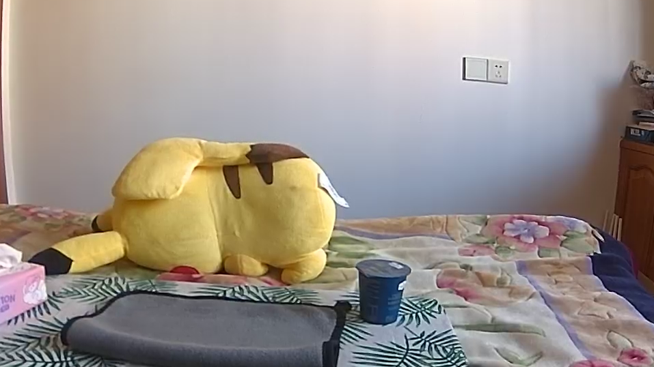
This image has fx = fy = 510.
For the yellow plush toy near column 242, row 209 to end up at the dark blue cup near column 383, row 280, does it shift right or left?
A: left
B: right
B: right
Which direction, right or left, gets the dark blue cup near column 383, row 280 over to the grey towel near column 208, row 335?
A: right
B: left
B: left
Does the yellow plush toy near column 242, row 209 need to move down or up in the image so that it reaches the grey towel near column 208, row 335?
A: up
B: down
B: down
camera-relative depth of the grey towel near column 208, row 335 versus the yellow plush toy near column 242, row 209: closer or farther?
A: closer
B: farther
A: closer
Quick check: is the dark blue cup near column 383, row 280 too wide for fingers that open to 90 mm?
A: No
B: Yes
A: No
Compared with the dark blue cup near column 383, row 280, is the yellow plush toy near column 242, row 209 down or up in the picture?
A: down
B: up
B: up
